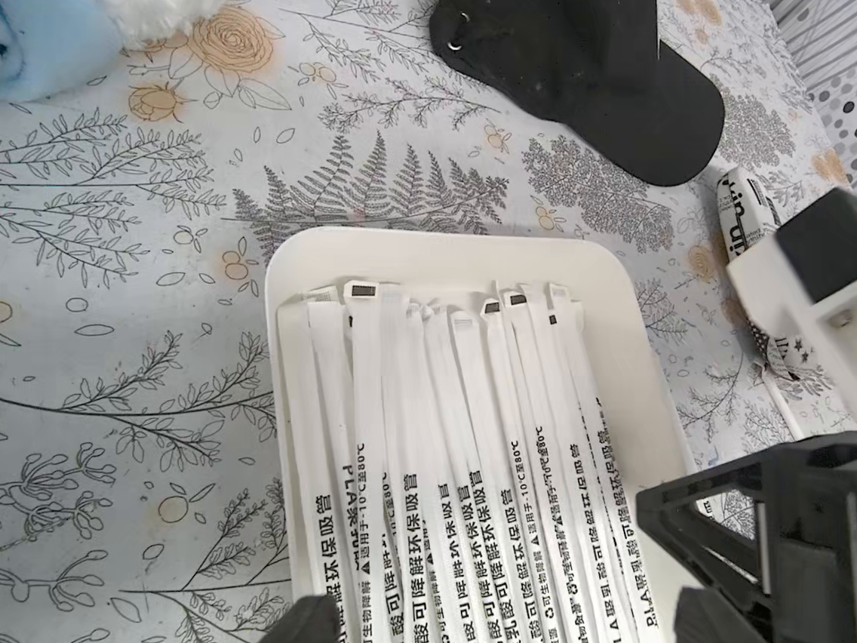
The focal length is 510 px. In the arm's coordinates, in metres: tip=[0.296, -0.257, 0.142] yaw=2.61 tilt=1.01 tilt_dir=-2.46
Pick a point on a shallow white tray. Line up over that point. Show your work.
Shallow white tray: at (447, 266)
Going straight down, the gripper lands at: (344, 601)
Gap right in the picture ≈ 0.030 m
Gap up in the picture ≈ 0.137 m
Picture right, in the arm's axes = (cos(yaw), sin(yaw)) = (cos(2.61), sin(2.61)) = (-0.862, 0.507)
Picture up, in the arm's axes = (-sin(yaw), cos(yaw)) = (-0.507, -0.862)
Move = gap right × picture right + gap up × picture up = 0.030 × (-0.862, 0.507) + 0.137 × (-0.507, -0.862) = (-0.095, -0.103) m
New position = tip + move = (0.296, -0.257) + (-0.095, -0.103) = (0.201, -0.360) m
Distance to move = √((-0.095)² + (-0.103)²) = 0.140 m
Lined up before the move (within 0.02 m)? 0.140 ≥ 0.02, so no
